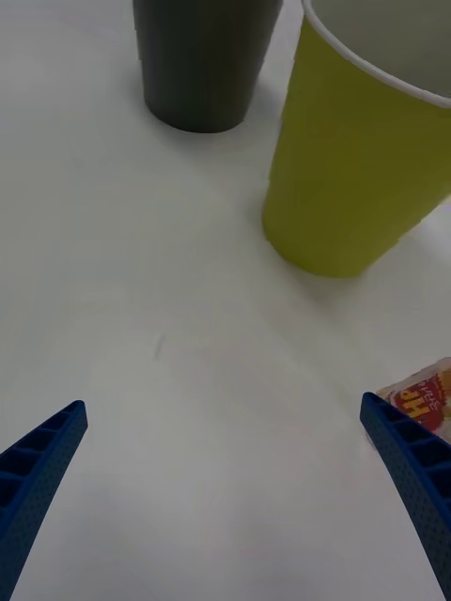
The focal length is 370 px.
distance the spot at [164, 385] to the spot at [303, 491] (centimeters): 14.8
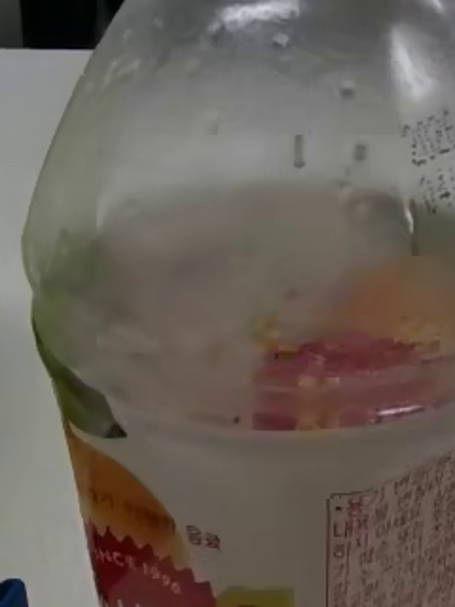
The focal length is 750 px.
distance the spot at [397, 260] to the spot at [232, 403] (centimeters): 2.3
